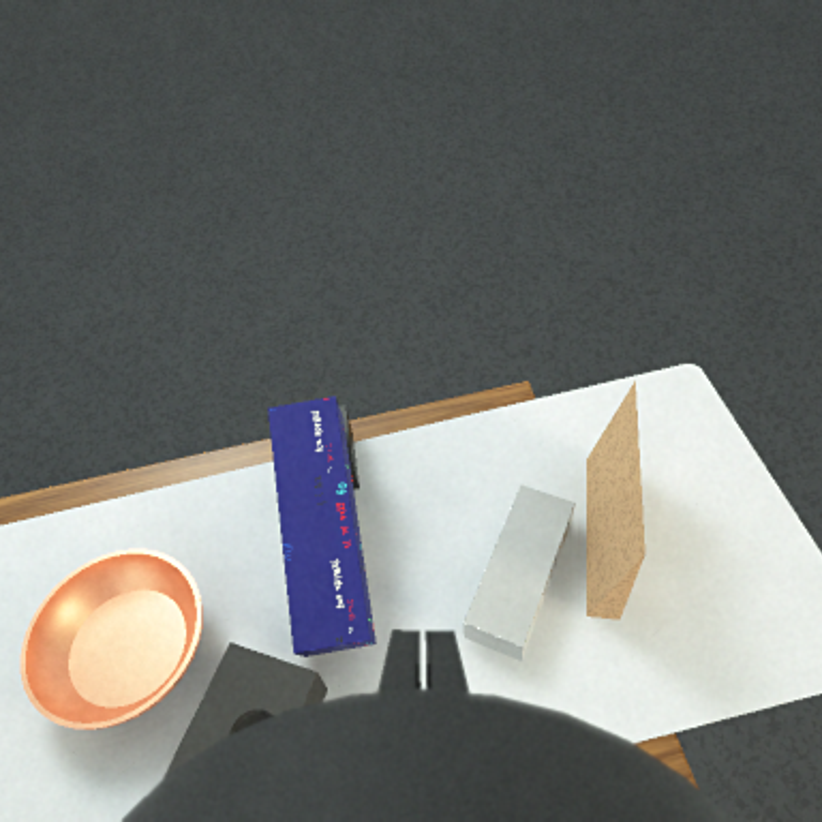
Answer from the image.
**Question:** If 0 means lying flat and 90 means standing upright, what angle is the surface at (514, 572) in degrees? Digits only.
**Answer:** 0

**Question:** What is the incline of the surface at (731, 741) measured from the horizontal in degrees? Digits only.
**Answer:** 0

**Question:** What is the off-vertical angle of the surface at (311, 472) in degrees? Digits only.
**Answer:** 74

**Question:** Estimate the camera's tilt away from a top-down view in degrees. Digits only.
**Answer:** 38

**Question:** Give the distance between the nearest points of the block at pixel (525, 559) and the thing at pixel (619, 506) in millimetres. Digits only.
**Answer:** 10

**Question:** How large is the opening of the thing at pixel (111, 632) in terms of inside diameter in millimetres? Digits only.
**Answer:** 110

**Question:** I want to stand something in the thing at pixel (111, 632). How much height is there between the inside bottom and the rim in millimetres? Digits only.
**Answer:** 25

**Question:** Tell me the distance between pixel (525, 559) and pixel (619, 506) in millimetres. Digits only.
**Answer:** 70

